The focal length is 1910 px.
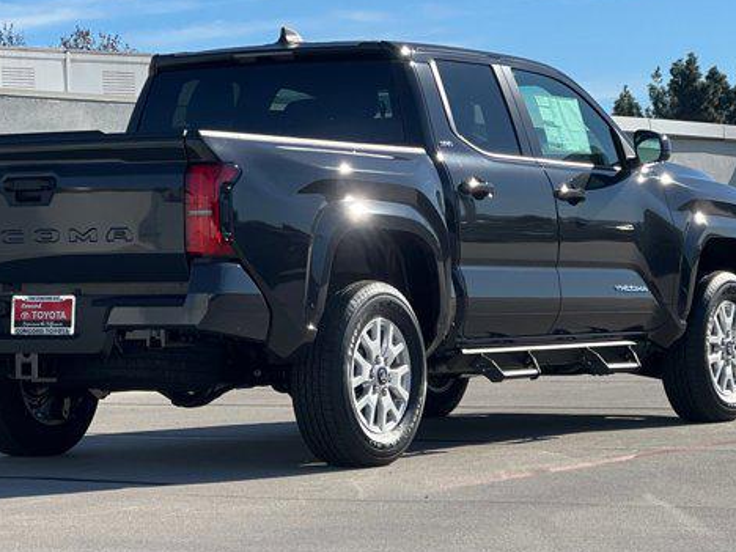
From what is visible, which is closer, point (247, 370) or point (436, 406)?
point (247, 370)

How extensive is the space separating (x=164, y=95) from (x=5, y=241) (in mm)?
2088

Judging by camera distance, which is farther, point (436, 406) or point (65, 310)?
point (436, 406)

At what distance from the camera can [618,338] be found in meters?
10.6

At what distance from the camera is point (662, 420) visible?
37.2ft

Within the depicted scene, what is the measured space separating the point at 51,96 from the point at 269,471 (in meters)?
7.83

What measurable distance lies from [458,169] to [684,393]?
239cm

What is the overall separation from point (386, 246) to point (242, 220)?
47.5 inches

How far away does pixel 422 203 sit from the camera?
905 cm

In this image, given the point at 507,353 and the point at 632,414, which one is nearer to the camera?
the point at 507,353

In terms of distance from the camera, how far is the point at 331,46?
385 inches

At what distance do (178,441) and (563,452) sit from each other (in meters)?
2.41

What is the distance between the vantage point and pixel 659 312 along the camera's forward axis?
35.1 feet

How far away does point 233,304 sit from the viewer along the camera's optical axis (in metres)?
8.07

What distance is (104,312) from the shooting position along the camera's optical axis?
8.25 meters

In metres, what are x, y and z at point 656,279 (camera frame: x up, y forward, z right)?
(-0.02, 10.69, 1.61)

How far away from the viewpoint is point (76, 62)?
36209 millimetres

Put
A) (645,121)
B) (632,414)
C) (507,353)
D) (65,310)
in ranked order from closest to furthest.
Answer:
1. (65,310)
2. (507,353)
3. (632,414)
4. (645,121)

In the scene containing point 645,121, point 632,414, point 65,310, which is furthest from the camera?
point 645,121

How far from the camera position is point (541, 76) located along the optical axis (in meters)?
10.6

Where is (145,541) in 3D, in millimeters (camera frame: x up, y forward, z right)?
(-932, 6689, -780)

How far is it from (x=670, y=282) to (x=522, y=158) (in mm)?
1405

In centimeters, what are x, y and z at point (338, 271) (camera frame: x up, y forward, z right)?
(2, 895, -14)
